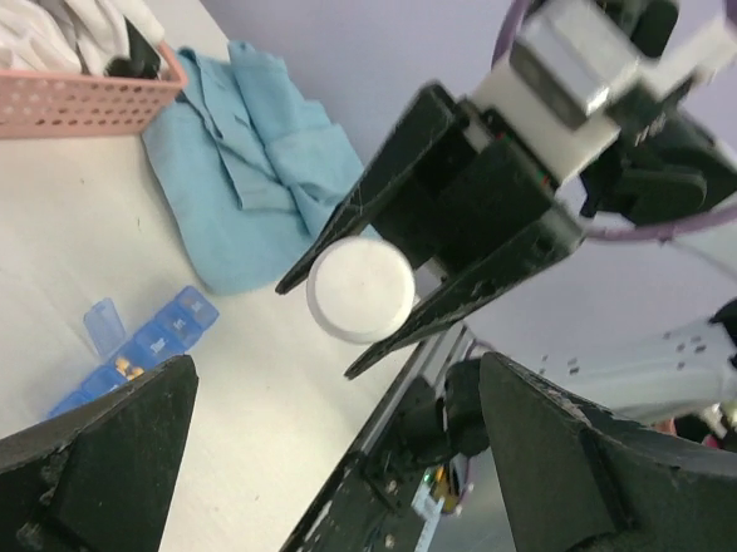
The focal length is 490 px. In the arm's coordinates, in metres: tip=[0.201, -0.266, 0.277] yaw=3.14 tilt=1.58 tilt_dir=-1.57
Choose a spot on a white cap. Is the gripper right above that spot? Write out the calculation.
White cap: pixel (362, 285)
Where the gripper would land: (54, 539)
Offset right in the image ≈ 0.026 m
Offset up in the image ≈ 0.055 m
Image right, in the arm's axes = (cos(yaw), sin(yaw)) = (cos(3.14), sin(3.14)) = (-1.000, 0.002)
Image up, in the arm's axes = (-sin(yaw), cos(yaw)) = (-0.002, -1.000)
Move = offset right · image right + offset up · image up = 0.026 · (-1.000, 0.002) + 0.055 · (-0.002, -1.000) = (-0.026, -0.055) m
Goal = tip + move = (0.201, -0.266) + (-0.026, -0.055) = (0.175, -0.321) m
Distance to move = √((-0.026)² + (-0.055)²) = 0.061 m
Lined up (within 0.02 m)? 0.061 ≥ 0.02, so no
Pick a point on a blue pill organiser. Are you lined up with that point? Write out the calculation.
Blue pill organiser: pixel (177, 326)
Where the gripper would land: (54, 539)
Offset right in the image ≈ 0.033 m
Offset up in the image ≈ 0.166 m
Image right, in the arm's axes = (cos(yaw), sin(yaw)) = (cos(3.14), sin(3.14)) = (-1.000, 0.002)
Image up, in the arm's axes = (-sin(yaw), cos(yaw)) = (-0.002, -1.000)
Move = offset right · image right + offset up · image up = 0.033 · (-1.000, 0.002) + 0.166 · (-0.002, -1.000) = (-0.033, -0.166) m
Goal = tip + move = (0.201, -0.266) + (-0.033, -0.166) = (0.168, -0.432) m
Distance to move = √((-0.033)² + (-0.166)²) = 0.169 m
Lined up (within 0.02 m)? 0.169 ≥ 0.02, so no
